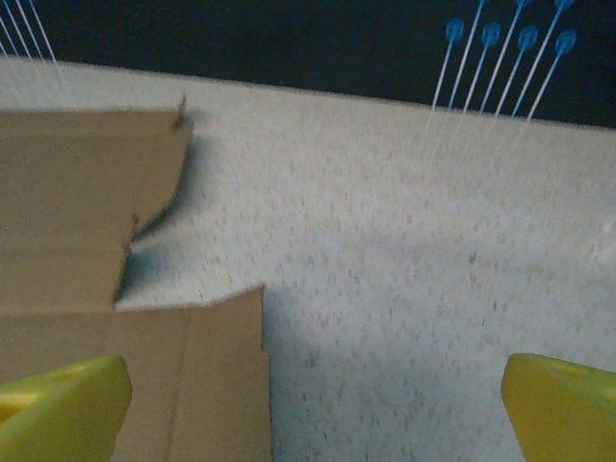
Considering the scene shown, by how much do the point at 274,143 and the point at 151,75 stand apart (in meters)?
0.224

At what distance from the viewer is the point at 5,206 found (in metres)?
0.302

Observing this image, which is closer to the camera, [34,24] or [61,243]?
[61,243]

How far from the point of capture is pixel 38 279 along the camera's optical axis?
0.254 meters

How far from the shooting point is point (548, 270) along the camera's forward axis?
0.276 metres

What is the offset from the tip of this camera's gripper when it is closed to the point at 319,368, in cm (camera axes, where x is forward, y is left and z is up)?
(12.5, -0.4, -4.3)

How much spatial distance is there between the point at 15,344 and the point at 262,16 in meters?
0.386

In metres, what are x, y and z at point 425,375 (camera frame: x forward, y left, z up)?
(0.217, -0.067, -0.082)

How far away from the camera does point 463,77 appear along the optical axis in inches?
16.60

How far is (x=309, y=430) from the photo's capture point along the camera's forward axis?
194 mm

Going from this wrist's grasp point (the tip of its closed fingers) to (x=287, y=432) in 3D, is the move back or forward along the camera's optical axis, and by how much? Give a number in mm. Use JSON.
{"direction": "forward", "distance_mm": 100}

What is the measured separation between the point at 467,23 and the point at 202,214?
33.0 cm

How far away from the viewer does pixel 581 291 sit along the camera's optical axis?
10.39 inches

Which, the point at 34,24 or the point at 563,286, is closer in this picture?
the point at 563,286

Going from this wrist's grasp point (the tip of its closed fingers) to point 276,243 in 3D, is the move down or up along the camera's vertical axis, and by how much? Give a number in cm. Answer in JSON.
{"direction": "up", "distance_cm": 2.8}

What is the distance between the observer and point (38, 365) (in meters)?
0.212

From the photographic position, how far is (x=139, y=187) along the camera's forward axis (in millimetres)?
326

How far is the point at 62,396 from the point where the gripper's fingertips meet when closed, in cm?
5.3

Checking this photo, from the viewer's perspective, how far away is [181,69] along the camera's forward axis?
1.578ft

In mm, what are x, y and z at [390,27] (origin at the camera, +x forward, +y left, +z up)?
(401, -87, 222)

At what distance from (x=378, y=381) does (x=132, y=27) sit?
0.486 metres

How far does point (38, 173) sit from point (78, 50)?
0.250m

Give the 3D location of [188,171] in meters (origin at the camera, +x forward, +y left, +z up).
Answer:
(0.342, 0.110, 0.057)

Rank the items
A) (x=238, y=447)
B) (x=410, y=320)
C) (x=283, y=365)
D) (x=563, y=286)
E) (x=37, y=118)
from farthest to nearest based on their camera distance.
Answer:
(x=37, y=118), (x=563, y=286), (x=410, y=320), (x=283, y=365), (x=238, y=447)

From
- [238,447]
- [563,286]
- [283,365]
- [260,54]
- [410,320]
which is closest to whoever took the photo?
[238,447]

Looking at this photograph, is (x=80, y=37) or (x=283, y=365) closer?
(x=283, y=365)

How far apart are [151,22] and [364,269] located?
0.400 m
